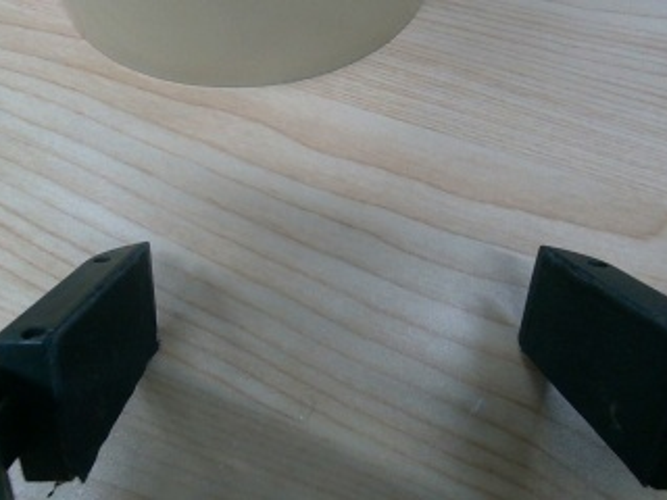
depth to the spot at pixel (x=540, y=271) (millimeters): 88
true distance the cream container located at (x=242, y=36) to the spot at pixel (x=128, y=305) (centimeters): 8.3
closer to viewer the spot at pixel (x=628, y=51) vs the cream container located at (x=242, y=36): cream container located at (x=242, y=36)
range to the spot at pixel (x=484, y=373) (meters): 0.102
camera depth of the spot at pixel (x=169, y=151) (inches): 4.8
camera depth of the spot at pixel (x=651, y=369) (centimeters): 6.7
